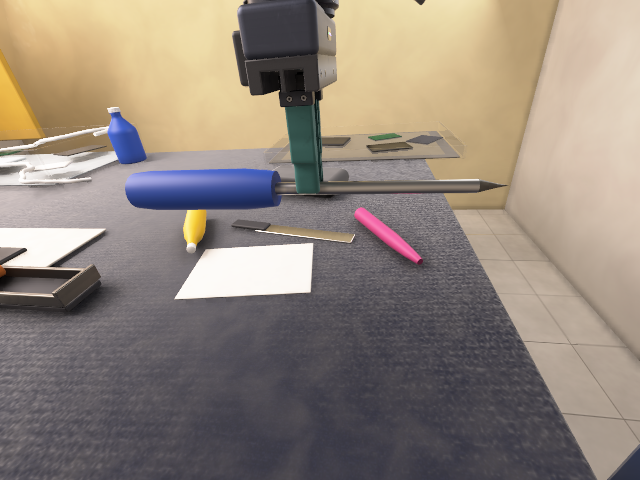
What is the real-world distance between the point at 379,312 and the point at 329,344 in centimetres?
8.9

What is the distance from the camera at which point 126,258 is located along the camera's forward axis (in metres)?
0.60

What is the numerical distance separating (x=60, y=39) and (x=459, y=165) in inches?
117.75

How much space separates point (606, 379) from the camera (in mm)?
1072

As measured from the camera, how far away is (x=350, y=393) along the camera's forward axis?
32.2 centimetres

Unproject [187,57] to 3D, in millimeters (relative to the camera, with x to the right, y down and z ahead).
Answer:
(-915, -1260, 2057)

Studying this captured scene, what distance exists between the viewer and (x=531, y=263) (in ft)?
5.51

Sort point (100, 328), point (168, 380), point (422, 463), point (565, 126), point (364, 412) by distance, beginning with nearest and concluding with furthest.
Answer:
point (422, 463) → point (364, 412) → point (168, 380) → point (100, 328) → point (565, 126)

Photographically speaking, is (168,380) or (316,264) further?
(316,264)

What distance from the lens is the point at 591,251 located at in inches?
54.10

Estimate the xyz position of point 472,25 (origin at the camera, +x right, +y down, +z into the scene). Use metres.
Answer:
(0.893, -1.256, 1.745)

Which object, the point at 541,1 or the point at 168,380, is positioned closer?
the point at 168,380

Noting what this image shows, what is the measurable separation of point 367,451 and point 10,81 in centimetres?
233.6

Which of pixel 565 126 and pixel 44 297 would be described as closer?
pixel 44 297

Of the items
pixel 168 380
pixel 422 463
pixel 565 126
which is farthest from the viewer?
pixel 565 126

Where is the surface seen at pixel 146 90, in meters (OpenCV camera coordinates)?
(-1.289, -1.110, 2.212)

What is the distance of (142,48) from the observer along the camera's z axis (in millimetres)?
2070

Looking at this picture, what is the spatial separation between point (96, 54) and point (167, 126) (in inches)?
24.92

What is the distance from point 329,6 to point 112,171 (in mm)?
1315

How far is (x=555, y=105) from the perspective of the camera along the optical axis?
165.7cm

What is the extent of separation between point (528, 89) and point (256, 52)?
2.31 meters

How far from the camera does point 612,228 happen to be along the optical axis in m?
1.26

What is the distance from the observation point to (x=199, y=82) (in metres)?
2.13
